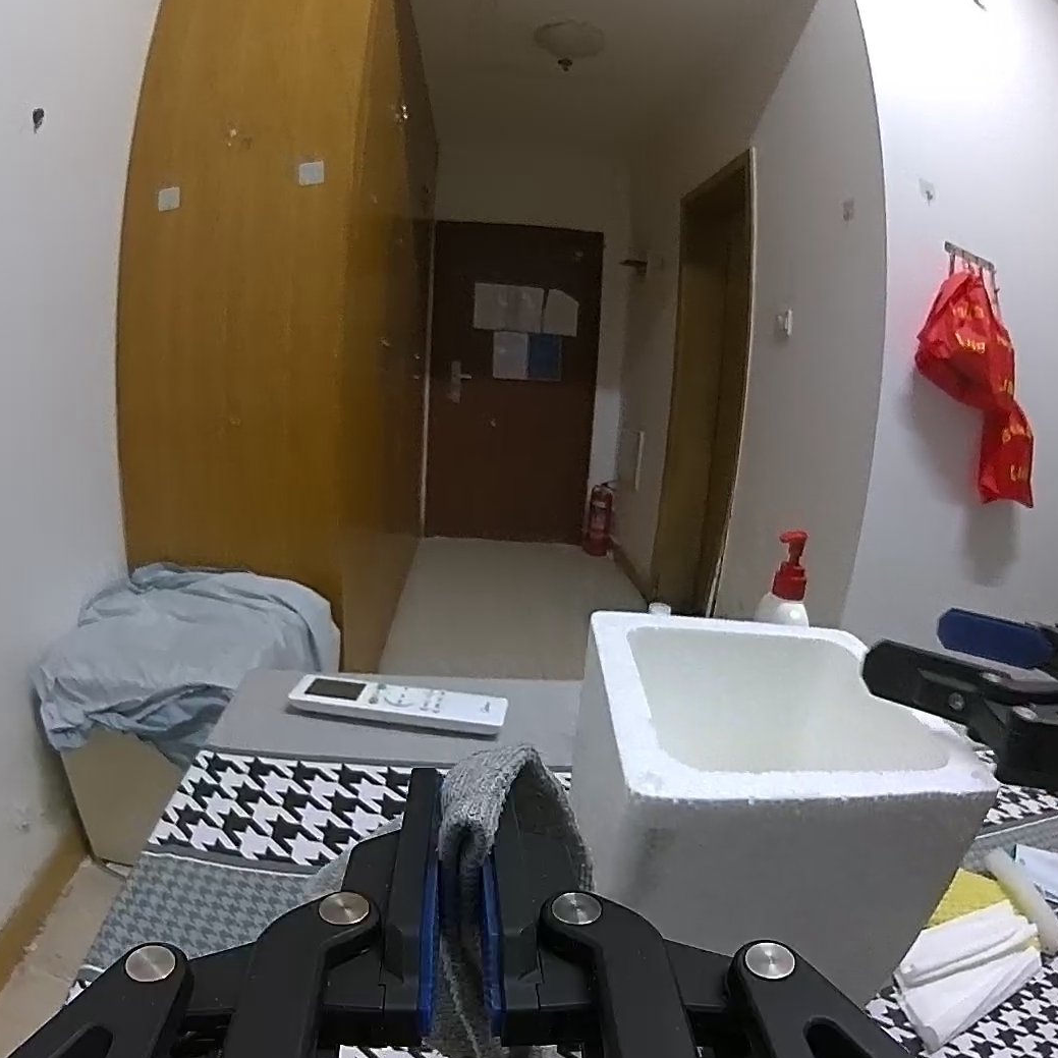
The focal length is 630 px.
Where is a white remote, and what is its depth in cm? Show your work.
Position in the image: (340, 698)
Endpoints: (290, 693), (504, 717)
Apparent span = √((504 − 290)² + (717 − 693)²) = 215 px
Real span ≈ 18.9 cm
Distance = focal length × real span / apparent span = 630 × 18.9 / 215 = 55.4 cm
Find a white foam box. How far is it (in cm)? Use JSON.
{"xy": [747, 794], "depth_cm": 19.2}
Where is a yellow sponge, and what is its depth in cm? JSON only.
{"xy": [962, 900], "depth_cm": 29.1}
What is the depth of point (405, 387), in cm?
266.2
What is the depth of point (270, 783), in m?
0.448
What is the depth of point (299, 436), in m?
1.364
